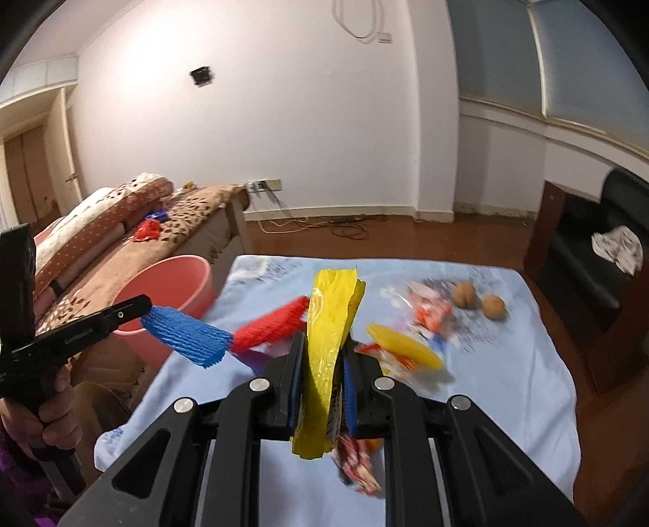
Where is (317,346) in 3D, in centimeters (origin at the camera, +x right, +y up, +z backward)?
(-0.2, -3.0, -10.4)

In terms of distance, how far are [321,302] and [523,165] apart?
2.304m

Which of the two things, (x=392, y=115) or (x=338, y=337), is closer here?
(x=338, y=337)

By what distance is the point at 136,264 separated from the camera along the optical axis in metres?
0.503

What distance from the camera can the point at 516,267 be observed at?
1.182 m

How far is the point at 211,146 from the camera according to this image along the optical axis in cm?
158.2

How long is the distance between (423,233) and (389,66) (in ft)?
3.828

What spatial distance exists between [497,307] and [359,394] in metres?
0.302

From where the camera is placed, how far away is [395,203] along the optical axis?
68.26 inches

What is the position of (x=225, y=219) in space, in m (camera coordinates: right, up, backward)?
(-0.400, 0.230, -0.957)

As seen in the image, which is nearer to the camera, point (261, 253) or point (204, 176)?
point (261, 253)

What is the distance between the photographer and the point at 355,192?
172.1 cm

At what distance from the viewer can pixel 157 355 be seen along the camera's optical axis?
1.029 feet

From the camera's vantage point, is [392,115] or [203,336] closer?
[203,336]

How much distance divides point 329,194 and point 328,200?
44 millimetres

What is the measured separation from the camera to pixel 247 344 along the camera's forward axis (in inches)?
9.20

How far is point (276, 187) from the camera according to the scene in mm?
1755

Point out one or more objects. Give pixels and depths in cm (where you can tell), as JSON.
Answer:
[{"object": "yellow wrapper", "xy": [329, 335], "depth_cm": 10.6}, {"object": "light blue cloth", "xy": [486, 385], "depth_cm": 21.6}, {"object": "yellow foam net", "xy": [405, 350]}, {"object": "red foam net", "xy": [270, 324]}, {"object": "black chair", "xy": [600, 260]}]
